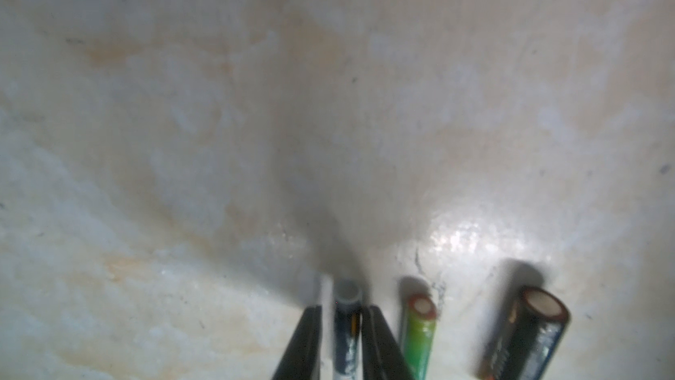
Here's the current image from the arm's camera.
Prompt: How far is it from the fingertips to the dark battery at (348, 293), in meters? Just the number.
Response: 0.012

